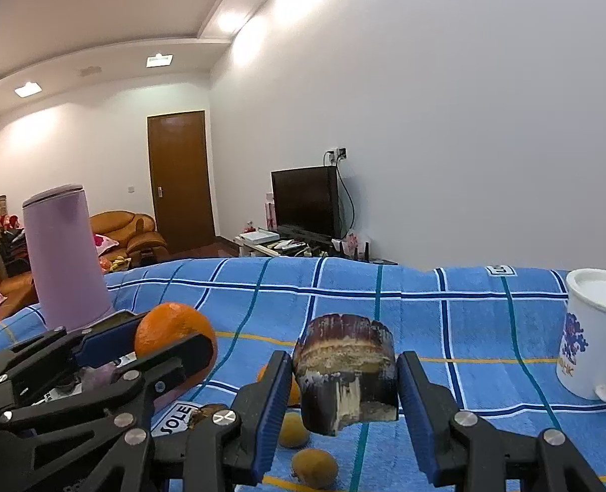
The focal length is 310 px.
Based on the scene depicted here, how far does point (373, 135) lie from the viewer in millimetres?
1595

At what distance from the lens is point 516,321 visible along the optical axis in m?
0.26

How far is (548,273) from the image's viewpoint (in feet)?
0.94

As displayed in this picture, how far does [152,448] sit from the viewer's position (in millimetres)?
62

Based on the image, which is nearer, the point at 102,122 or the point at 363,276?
the point at 363,276

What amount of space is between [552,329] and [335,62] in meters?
1.97

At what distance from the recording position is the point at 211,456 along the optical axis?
5.9cm

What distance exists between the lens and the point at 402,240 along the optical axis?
1.55 m

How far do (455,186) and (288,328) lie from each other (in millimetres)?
1171

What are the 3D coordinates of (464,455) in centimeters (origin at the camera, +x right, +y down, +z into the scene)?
(3.8, 5.1, 5.4)

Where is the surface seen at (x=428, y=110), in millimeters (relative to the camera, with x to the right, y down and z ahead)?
(562, -652, 1261)

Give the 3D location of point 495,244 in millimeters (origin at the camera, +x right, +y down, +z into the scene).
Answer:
(789, -24, 1098)

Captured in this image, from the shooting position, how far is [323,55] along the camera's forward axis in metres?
1.82

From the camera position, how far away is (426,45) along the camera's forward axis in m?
1.16

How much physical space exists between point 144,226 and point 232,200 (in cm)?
116.3

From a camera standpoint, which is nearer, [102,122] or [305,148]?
[305,148]

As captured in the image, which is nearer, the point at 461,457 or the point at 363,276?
the point at 461,457

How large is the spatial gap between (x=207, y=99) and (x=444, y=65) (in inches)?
154.79

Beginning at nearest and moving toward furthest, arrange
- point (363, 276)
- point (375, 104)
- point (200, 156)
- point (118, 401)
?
point (118, 401) < point (363, 276) < point (375, 104) < point (200, 156)

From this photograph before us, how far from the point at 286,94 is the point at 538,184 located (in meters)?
1.98

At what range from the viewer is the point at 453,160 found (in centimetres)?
120.3

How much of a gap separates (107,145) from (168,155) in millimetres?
938

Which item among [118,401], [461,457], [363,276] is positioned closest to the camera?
[461,457]
